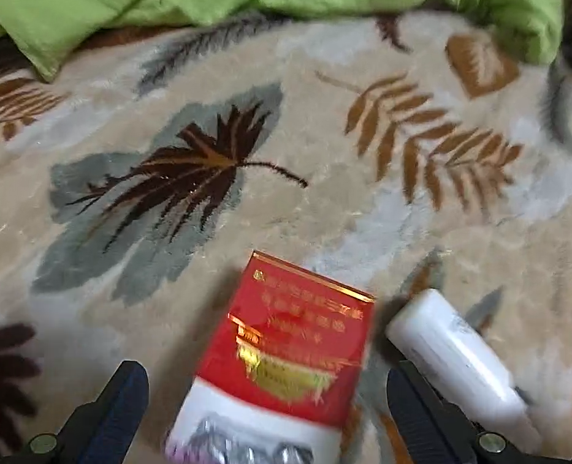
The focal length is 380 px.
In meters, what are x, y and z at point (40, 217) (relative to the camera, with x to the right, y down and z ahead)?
(-0.133, -0.011, 0.174)

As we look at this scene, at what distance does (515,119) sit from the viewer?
0.285 metres

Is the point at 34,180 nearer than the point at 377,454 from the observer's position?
No

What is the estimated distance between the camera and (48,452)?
0.060m

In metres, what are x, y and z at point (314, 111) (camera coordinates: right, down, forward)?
(0.020, -0.082, 0.248)

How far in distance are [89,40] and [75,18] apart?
46 mm

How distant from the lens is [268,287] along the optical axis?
14.4cm

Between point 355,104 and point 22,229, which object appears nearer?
point 22,229

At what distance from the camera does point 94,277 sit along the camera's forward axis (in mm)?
161

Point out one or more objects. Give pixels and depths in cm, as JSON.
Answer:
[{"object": "white tube", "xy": [460, 366], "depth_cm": 13.7}]

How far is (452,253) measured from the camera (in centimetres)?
19.5

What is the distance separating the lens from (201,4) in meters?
0.305

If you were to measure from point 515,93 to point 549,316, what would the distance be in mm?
246

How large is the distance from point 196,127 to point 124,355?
14.4 cm

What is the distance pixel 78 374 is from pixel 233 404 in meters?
0.079

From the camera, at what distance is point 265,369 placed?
4.70 inches

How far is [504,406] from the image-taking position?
0.131 metres

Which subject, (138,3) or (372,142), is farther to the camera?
(138,3)
